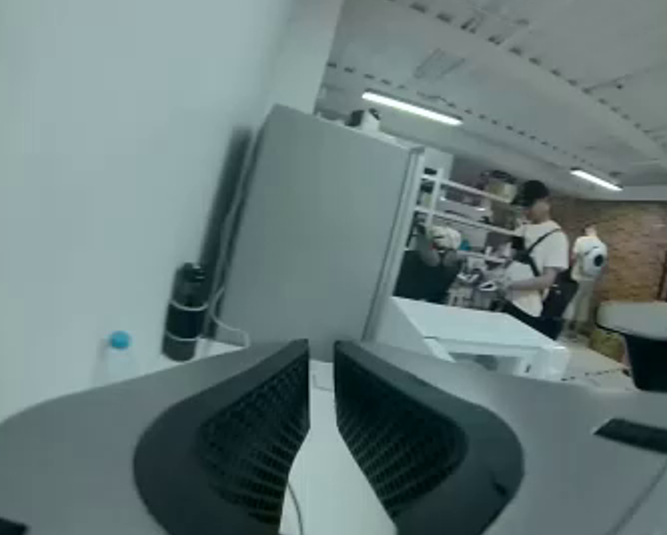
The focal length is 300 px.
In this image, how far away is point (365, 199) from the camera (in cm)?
93.9

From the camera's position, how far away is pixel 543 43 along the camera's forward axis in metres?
1.736

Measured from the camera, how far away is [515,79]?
7.133ft

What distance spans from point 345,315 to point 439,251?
1.174 metres

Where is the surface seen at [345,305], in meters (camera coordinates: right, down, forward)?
(0.039, 0.127, 1.022)

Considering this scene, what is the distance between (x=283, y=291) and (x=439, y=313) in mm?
460

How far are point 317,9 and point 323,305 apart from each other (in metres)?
1.485

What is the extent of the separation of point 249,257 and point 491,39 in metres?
2.706

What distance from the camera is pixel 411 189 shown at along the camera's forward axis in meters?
0.983

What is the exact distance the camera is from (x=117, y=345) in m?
0.395

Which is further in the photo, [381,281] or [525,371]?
[381,281]

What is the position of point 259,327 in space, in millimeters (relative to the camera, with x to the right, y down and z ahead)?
(-222, 187, 927)

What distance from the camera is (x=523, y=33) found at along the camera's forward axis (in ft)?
5.585

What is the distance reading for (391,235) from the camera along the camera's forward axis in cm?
101.0

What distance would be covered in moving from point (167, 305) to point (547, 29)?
2.908 m

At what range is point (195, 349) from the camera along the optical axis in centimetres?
77.2

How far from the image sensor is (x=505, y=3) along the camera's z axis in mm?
1446

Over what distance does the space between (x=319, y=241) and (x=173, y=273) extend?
0.427 metres

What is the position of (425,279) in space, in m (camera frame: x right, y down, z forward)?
(0.613, 0.093, 2.018)

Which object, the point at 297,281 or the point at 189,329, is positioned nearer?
the point at 189,329
